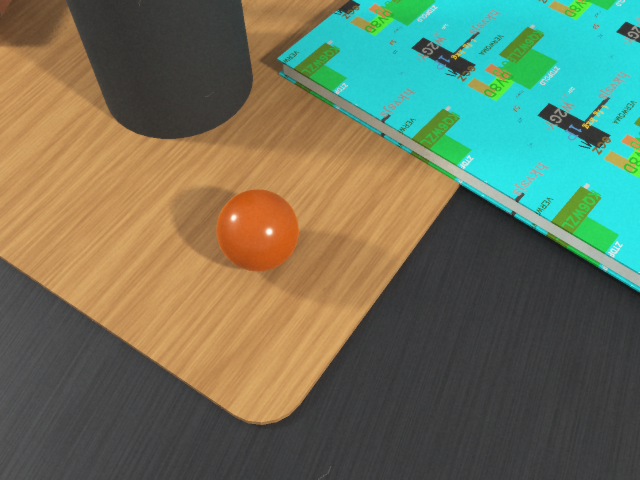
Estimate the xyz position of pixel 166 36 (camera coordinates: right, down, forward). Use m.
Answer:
(-0.058, -0.077, 0.284)

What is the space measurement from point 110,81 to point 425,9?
150 millimetres

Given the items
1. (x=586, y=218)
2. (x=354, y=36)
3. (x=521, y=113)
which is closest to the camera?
(x=586, y=218)

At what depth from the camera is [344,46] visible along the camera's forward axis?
1.126ft

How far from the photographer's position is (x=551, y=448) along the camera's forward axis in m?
0.249

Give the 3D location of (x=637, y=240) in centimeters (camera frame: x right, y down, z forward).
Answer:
(11.7, 0.0, 27.9)

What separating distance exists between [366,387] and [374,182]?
0.089 meters

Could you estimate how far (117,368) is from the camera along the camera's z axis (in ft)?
0.892

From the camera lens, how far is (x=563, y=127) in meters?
0.311

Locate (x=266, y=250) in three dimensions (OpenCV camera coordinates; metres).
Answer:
(-0.019, 0.004, 0.269)

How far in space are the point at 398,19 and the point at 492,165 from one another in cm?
9.5

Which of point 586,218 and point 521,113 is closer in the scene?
point 586,218

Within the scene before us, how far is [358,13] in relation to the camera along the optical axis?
0.356m

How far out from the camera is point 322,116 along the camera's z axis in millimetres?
333

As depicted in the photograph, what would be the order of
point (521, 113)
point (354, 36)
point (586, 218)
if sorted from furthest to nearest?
point (354, 36) > point (521, 113) > point (586, 218)

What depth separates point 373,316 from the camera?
0.280 m

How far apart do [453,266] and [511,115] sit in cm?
7.3

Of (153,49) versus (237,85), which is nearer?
(153,49)

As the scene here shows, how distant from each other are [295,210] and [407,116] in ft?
0.207

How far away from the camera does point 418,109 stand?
0.320m

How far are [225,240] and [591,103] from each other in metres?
0.166

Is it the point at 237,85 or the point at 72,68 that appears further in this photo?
the point at 72,68

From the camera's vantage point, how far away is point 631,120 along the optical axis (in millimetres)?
311
